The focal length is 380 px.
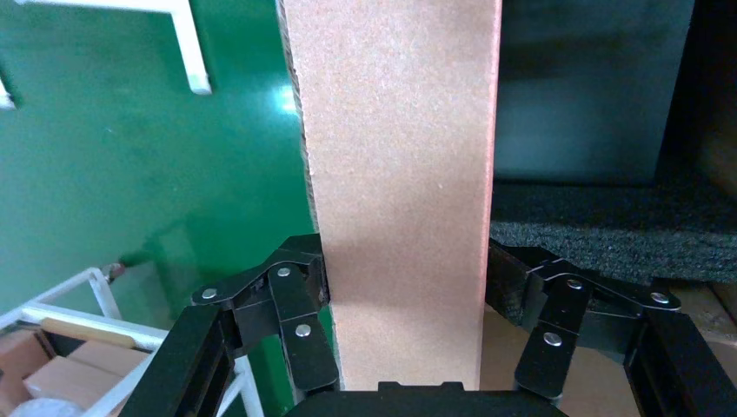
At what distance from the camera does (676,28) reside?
0.29 m

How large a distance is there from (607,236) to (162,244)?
84.41 inches

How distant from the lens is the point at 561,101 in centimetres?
33.8

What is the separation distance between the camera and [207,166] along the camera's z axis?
164.7 centimetres

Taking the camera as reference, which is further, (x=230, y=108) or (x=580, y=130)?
(x=230, y=108)

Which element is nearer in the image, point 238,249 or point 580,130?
point 580,130

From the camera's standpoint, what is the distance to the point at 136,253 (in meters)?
2.12

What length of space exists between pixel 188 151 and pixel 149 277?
981mm

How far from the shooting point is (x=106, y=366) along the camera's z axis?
121.0cm

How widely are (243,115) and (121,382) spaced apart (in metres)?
0.98

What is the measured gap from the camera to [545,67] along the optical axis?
0.33 metres

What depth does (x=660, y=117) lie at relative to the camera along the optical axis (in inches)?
12.61

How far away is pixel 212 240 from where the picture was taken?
73.35 inches

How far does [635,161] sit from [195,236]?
6.274 ft

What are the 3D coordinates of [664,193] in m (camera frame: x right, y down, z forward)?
(0.263, -0.018, 0.334)

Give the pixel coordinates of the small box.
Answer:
(401, 174)

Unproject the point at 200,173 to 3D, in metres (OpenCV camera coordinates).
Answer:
(-0.752, -0.177, 1.675)

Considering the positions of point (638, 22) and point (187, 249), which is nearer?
point (638, 22)
